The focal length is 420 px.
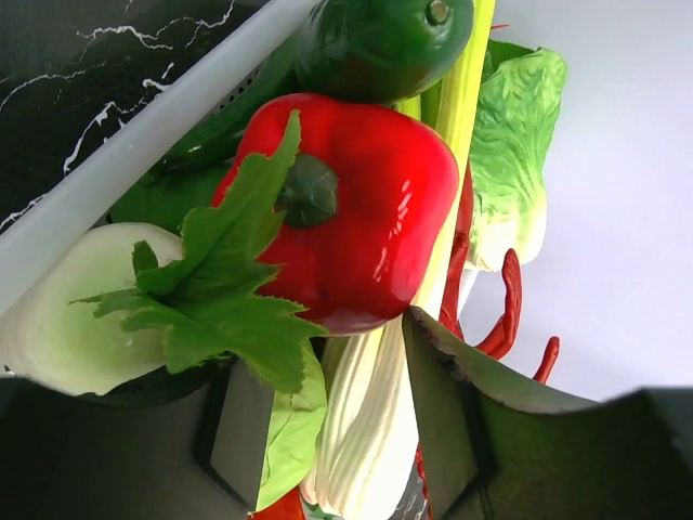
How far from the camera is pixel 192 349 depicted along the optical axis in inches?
3.25

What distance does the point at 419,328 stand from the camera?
0.124 metres

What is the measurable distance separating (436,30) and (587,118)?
27.7 centimetres

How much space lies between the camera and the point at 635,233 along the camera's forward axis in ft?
1.231

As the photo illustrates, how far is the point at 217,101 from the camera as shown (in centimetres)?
15.0

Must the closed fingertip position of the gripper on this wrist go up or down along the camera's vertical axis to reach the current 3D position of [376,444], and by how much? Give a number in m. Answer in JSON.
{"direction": "down", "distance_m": 0.066}

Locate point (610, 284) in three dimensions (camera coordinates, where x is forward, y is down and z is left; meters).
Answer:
(0.434, 0.021, -0.272)

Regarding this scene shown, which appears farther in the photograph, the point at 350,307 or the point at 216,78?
the point at 216,78

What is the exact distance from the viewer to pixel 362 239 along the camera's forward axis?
0.382 feet

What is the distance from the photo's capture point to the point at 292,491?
21.0 centimetres

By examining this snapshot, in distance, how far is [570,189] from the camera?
377 millimetres

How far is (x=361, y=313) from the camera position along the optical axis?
0.123 m

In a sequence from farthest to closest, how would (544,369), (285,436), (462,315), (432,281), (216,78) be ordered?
(462,315) > (544,369) > (432,281) > (285,436) > (216,78)

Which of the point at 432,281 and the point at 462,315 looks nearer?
the point at 432,281

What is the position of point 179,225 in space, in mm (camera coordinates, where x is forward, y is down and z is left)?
(175, -16, 70)

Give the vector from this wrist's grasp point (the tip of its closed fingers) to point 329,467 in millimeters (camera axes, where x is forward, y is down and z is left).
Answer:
(52, 78, 7)

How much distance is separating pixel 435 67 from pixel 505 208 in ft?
0.610

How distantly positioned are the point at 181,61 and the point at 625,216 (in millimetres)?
370

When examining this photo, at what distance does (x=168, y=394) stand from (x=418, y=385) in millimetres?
74

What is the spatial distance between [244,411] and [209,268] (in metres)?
0.034

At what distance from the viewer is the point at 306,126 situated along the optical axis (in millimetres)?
119

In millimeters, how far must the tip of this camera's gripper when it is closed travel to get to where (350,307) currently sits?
29

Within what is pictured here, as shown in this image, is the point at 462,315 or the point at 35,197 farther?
the point at 462,315

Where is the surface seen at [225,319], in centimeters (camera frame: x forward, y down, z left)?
(8.9, 1.2, 2.6)

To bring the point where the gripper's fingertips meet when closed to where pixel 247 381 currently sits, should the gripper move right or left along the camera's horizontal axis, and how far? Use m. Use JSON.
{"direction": "left", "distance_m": 0.022}

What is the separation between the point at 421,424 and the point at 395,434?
3.59 inches

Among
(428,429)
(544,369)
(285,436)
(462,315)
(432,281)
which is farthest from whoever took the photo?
(462,315)
